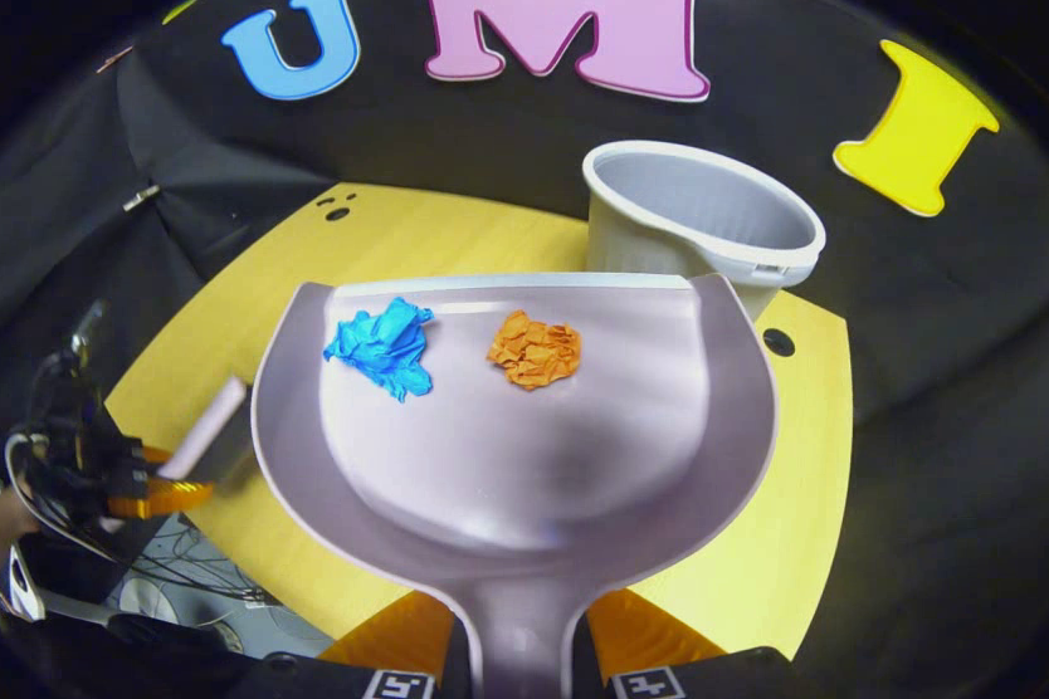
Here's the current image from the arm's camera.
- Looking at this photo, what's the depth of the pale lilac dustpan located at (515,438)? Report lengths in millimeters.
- Approximately 156 millimeters
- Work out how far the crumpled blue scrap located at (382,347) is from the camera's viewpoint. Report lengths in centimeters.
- Approximately 16.2 centimeters
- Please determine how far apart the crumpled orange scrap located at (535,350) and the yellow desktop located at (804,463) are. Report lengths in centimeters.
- Approximately 34.0 centimeters
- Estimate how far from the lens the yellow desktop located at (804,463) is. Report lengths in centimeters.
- Approximately 32.7 centimeters
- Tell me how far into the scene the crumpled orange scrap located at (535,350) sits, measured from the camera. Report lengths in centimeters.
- Approximately 16.6 centimeters
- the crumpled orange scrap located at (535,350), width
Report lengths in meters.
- Approximately 0.038 meters
